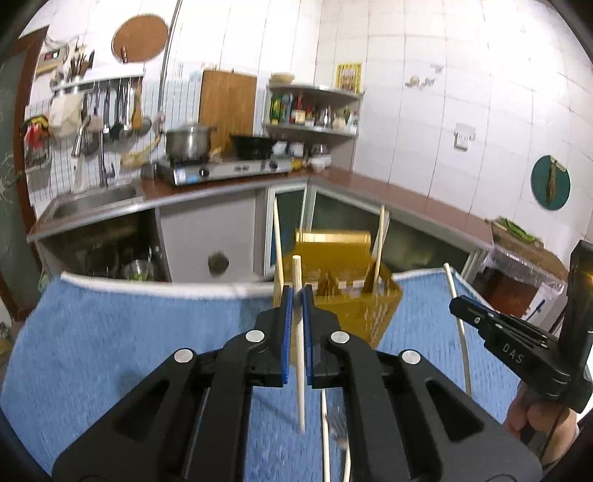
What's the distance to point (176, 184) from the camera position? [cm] That's 88.3 cm.
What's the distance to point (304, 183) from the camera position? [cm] That's 137.2 cm.
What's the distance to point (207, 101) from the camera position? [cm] That's 123.0 cm.
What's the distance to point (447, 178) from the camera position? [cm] That's 126.9 cm.
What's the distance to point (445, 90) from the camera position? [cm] That's 106.4 cm.
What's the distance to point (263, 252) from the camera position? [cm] That's 136.9 cm.
